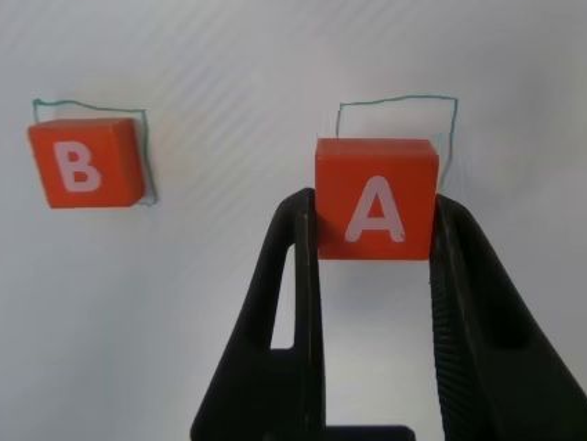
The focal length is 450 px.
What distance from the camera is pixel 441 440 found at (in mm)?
215

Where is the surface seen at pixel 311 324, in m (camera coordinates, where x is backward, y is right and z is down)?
(-0.086, 0.004, 0.020)

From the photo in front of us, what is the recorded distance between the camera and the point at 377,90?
15.4 cm

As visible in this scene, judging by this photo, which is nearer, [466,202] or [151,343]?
[466,202]

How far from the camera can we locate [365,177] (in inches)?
4.31

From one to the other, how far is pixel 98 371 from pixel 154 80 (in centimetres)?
13.5

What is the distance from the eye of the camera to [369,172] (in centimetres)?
10.9

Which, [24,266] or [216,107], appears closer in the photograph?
[216,107]

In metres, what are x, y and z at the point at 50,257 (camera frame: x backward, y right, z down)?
(-0.191, -0.099, 0.015)

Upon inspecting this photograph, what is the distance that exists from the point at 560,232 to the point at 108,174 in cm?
17.1

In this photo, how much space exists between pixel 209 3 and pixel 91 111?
0.188ft

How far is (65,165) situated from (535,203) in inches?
6.74

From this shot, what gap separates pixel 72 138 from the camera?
0.507ft

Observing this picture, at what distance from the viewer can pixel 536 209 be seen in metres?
0.166

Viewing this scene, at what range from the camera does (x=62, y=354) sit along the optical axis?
0.209 metres

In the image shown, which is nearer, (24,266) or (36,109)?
(36,109)

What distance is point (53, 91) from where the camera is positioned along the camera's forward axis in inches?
6.46
